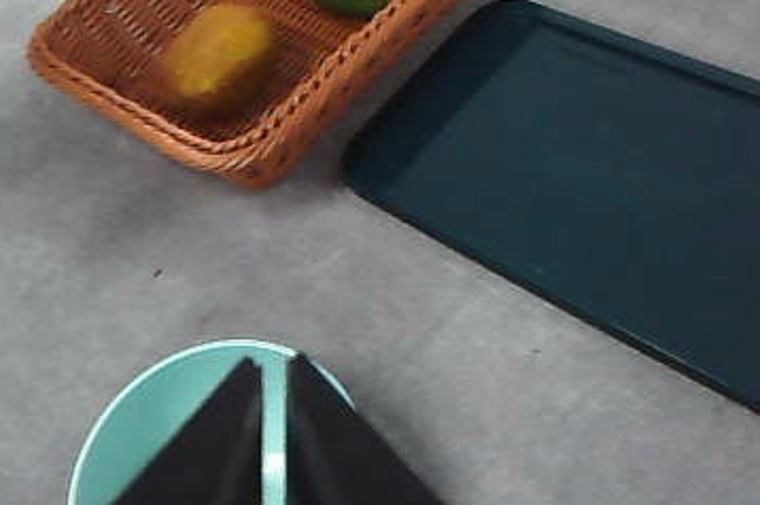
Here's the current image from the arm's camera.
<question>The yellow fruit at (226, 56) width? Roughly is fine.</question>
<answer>Roughly 7 centimetres.</answer>
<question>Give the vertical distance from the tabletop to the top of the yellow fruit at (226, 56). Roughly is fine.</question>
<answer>Its top is 6 centimetres up.</answer>
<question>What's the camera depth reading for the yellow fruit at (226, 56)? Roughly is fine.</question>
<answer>Looks like 52 centimetres.</answer>
